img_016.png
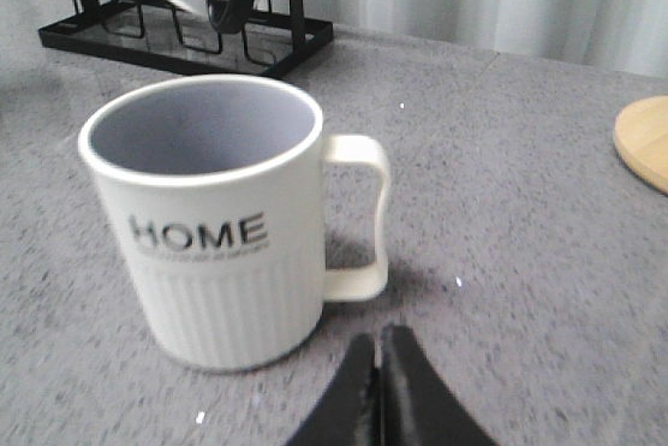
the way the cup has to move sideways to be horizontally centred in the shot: right.
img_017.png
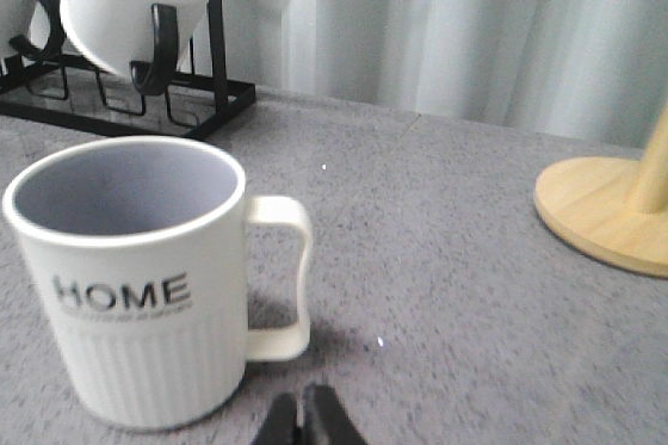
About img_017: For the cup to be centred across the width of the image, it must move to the right.
